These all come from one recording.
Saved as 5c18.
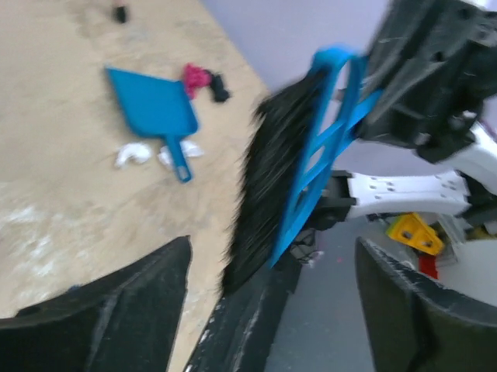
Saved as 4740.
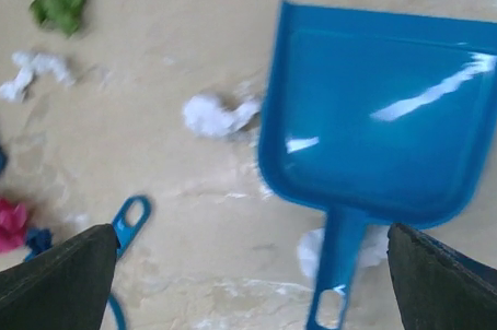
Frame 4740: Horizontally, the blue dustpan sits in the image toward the right.
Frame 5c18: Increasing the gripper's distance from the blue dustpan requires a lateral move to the right.
